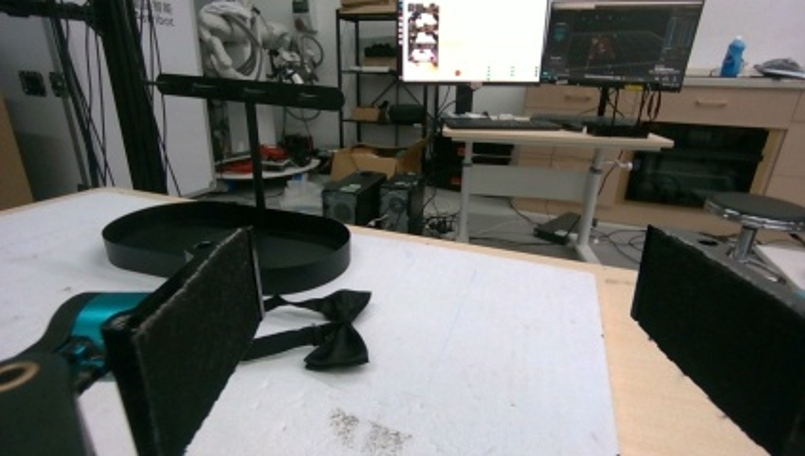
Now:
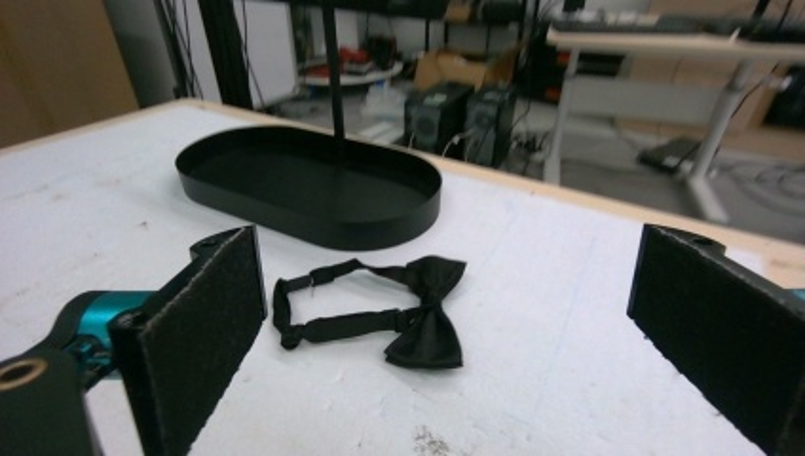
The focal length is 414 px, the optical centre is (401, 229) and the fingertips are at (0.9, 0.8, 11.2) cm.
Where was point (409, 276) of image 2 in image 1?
[324, 305]
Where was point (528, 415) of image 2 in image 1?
[421, 391]
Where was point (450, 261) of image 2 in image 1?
[359, 292]
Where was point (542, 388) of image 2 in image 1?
[432, 373]
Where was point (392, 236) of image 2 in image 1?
[309, 280]
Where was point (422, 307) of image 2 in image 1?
[335, 323]
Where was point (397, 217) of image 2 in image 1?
[314, 262]
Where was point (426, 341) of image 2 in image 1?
[338, 348]
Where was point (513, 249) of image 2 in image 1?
[411, 283]
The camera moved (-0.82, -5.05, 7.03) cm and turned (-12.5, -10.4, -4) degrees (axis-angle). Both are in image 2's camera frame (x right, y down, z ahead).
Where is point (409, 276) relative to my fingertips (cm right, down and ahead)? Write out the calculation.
Match in image 1: (324, 305)
Lens distortion: small
Without the rotation = (324, 305) rotated by (12.5, 10.4, 4) degrees = (399, 210)
Parallax in y = 210 - 276 = -66 px
Pixels from centre = 210 - 229 = -19 px
Depth = (focal length * move down - pixels from centre * move ahead) / parallax = (414 * (-5.05) - (-19) * 7.03) / (-66) = (-2090.7 - (-133.57)) / (-66) = -1957.13 / (-66) = 29.7 cm
Right of the camera = (x - centre x) * depth / focal length = (409 - 401) * 29.7 / 414 = 0.6 cm
Down from the camera = (y - centre y) * depth / focal length = (276 - 229) * 29.7 / 414 = 3.4 cm
Offset = (right, down, depth) - fingertips = (0.6, 3.4, 29.7) - (0.9, 0.8, 11.2) = (-0.3, 2.6, 18.5) cm
Would the fingertips close on that exact spot? no
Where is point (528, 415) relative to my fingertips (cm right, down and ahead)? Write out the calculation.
Match in image 1: (421, 391)
Lens distortion: small
Without the rotation = (421, 391) rotated by (12.5, 10.4, 4) degrees = (487, 299)
Parallax in y = 299 - 415 = -116 px
Pixels from centre = 299 - 229 = 70 px
Depth = (focal length * move down - pixels from centre * move ahead) / parallax = (414 * (-5.05) - 70 * 7.03) / (-116) = (-2090.7 - 492.1) / (-116) = -2582.8 / (-116) = 22.3 cm
Right of the camera: about 6.9 cm
Down from the camera: about 10.1 cm
Offset = (right, down, depth) - fingertips = (6.9, 10.1, 22.3) - (0.9, 0.8, 11.2) = (6.0, 9.3, 11.1) cm
Would the fingertips close on that exact spot? no
